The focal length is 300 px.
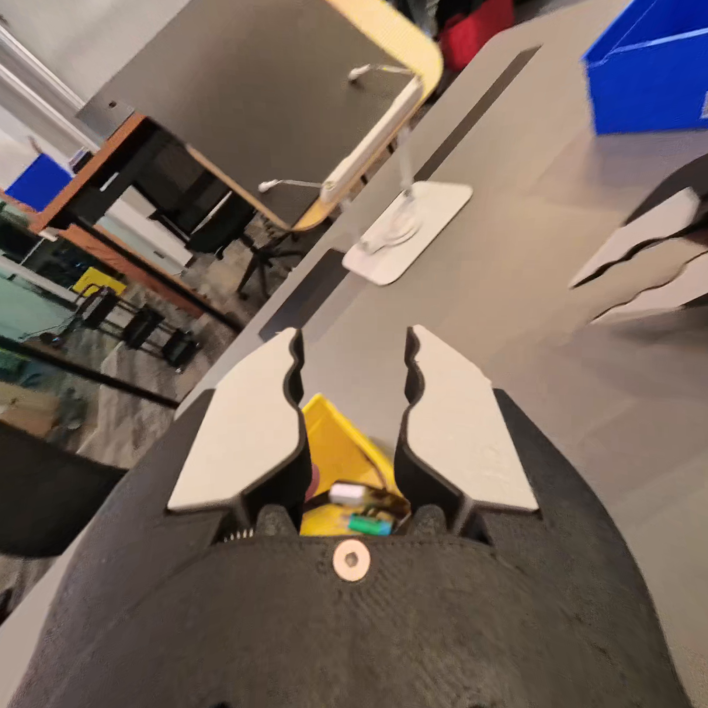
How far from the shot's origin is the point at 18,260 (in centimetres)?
450.8

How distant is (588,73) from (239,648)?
0.58 m

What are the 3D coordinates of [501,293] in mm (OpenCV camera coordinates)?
(188, -77, 378)

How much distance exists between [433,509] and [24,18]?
194.47 inches

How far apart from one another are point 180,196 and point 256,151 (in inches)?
76.49

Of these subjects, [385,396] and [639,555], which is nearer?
[639,555]

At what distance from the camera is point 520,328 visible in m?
0.34

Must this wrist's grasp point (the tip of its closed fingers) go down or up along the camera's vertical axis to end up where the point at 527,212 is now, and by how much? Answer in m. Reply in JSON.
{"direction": "up", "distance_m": 0.189}

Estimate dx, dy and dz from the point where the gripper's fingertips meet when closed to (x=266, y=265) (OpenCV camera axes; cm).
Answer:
(-65.6, -65.6, 208.9)

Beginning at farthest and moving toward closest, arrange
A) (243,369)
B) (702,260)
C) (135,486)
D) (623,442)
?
(623,442)
(702,260)
(243,369)
(135,486)

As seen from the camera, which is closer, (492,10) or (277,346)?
(277,346)

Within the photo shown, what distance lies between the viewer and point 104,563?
52 millimetres

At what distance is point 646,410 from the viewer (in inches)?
9.84

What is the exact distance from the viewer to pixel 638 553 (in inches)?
8.50

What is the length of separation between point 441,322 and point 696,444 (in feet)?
0.83

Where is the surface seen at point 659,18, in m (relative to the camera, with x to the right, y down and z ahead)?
(0.392, -0.431, 0.381)

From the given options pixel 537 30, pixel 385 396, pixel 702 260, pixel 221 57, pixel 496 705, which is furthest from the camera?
pixel 537 30

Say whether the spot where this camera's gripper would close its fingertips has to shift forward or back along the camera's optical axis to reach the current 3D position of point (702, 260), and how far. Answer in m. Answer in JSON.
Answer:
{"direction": "forward", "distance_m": 0.065}

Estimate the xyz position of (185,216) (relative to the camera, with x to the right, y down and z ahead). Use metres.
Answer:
(-1.123, -0.916, 1.977)

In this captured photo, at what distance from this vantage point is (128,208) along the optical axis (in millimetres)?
3093

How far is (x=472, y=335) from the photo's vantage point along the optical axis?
37.1 cm

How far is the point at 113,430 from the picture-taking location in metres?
2.51

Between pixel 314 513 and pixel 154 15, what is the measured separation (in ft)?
16.32

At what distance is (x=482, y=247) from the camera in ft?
1.42

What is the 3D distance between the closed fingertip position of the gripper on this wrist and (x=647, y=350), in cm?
29.5

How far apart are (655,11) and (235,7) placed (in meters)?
0.56
